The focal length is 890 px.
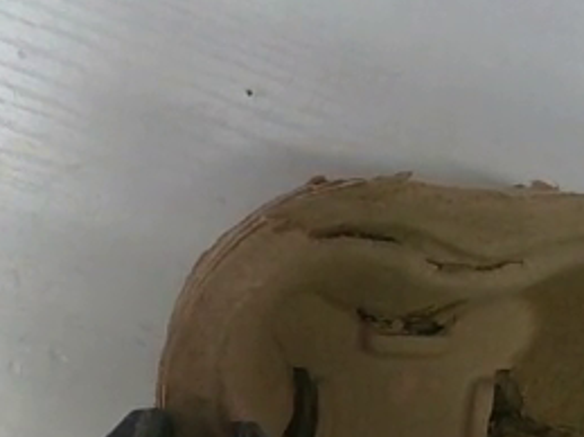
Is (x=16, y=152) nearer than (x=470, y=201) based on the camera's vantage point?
No

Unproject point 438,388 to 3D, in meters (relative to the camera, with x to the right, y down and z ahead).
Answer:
(0.031, 0.036, 0.187)

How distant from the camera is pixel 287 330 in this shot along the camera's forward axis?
17.4 centimetres

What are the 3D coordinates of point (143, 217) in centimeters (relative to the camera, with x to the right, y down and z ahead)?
(-3.5, 0.0, 20.5)

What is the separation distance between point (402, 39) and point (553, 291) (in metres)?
0.071

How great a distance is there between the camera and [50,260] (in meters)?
0.202

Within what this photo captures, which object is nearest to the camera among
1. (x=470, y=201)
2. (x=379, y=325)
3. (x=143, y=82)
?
(x=470, y=201)

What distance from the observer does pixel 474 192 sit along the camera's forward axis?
6.28 inches

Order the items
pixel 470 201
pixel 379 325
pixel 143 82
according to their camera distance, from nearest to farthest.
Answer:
pixel 470 201, pixel 379 325, pixel 143 82

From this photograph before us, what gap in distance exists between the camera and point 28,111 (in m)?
0.198

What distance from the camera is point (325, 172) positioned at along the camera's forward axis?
0.212m

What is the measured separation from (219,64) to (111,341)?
0.225 ft

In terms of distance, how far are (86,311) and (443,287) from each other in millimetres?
86

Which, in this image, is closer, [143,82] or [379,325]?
[379,325]

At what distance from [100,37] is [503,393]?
118mm

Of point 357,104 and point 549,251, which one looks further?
point 357,104

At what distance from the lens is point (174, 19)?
0.203 meters

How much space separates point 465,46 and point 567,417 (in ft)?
0.291

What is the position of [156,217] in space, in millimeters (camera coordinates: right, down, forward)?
(-31, 0, 206)

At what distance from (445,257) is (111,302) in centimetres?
8.3

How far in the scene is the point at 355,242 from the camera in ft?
0.514

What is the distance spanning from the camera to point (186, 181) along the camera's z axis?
20.6 cm

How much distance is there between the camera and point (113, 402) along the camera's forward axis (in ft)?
0.681
